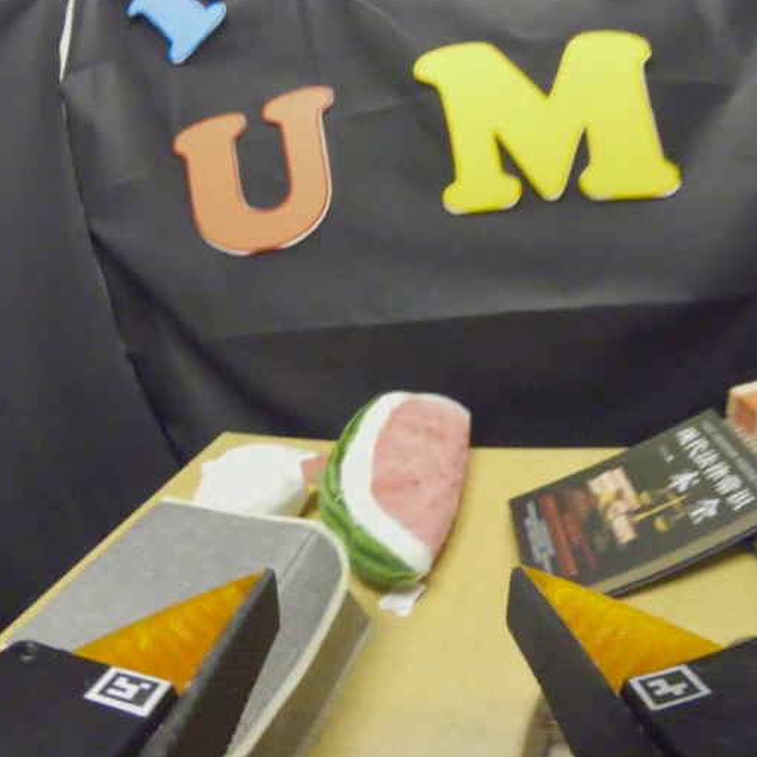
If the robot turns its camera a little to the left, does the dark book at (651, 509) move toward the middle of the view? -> No.
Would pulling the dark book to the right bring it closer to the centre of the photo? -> No.
